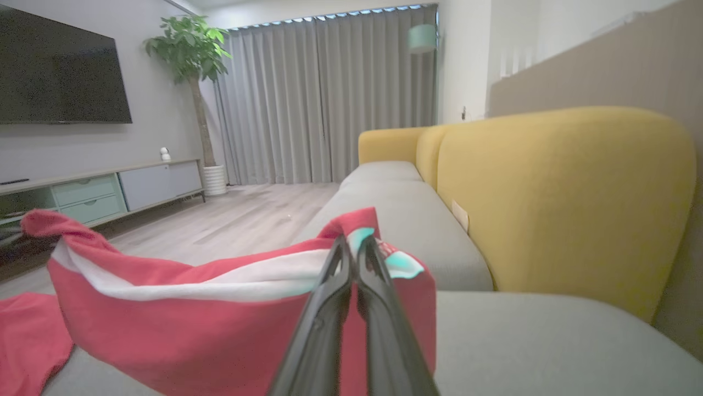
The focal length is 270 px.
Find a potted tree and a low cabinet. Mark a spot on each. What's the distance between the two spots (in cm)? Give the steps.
Potted tree: at (189, 54), depth: about 279.2 cm
Low cabinet: at (110, 189), depth: about 196.7 cm
Difference in the image plane: about 151.9 cm
Depth difference = 279.2 - 196.7 = 82.5 cm
Total distance = sqrt(difference in the image plane^2 + depth difference^2) = sqrt(151.9^2 + 82.5^2) = 172.9 cm
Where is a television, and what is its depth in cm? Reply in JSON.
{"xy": [60, 72], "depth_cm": 182.2}
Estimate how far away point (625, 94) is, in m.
0.637
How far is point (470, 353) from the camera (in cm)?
32.9
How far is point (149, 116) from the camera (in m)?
2.694
